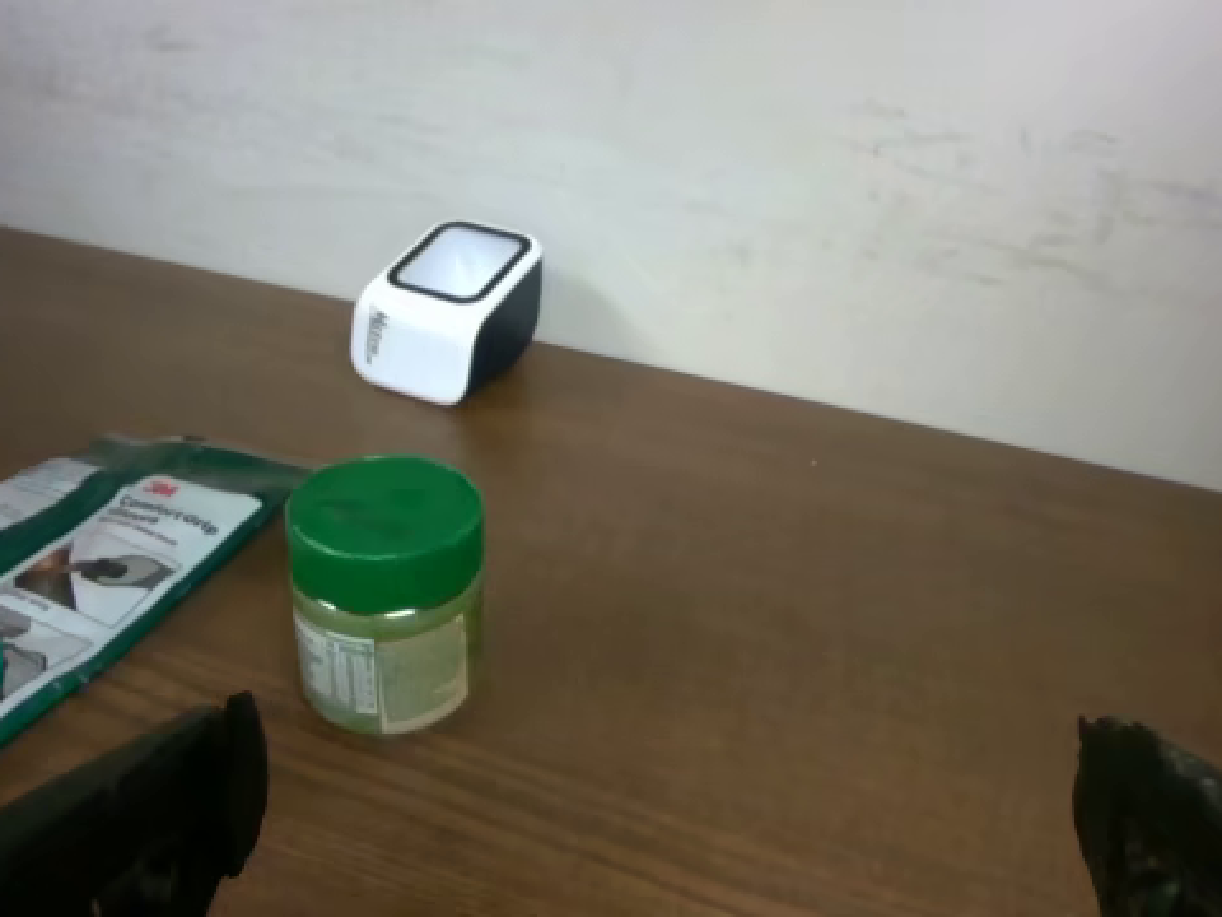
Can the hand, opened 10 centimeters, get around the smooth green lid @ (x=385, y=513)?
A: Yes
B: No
A
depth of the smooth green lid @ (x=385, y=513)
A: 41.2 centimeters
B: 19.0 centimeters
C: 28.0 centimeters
C
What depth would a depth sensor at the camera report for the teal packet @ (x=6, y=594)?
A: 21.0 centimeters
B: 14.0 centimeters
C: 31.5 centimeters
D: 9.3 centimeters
C
